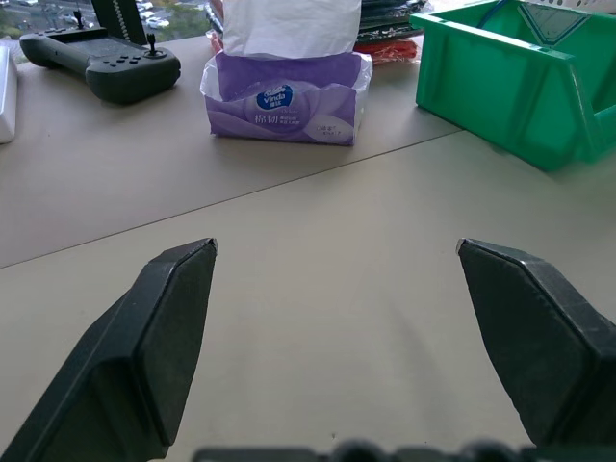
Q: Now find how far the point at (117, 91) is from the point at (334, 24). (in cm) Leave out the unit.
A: 21.6
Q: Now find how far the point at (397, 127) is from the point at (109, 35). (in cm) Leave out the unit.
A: 37.7
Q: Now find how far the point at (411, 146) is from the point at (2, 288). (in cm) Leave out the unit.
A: 29.0
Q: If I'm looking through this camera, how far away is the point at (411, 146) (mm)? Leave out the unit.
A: 302
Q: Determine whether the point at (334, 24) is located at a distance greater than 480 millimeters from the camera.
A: Nope
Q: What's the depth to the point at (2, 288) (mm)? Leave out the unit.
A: 214
